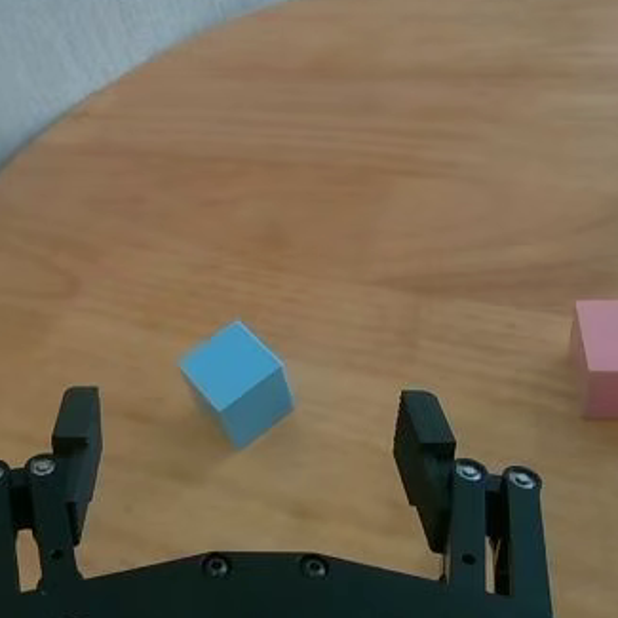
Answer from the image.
the light blue building block at (234, 375) width = 3.3 cm.
the light blue building block at (234, 375) z distance from camera = 28.1 cm.
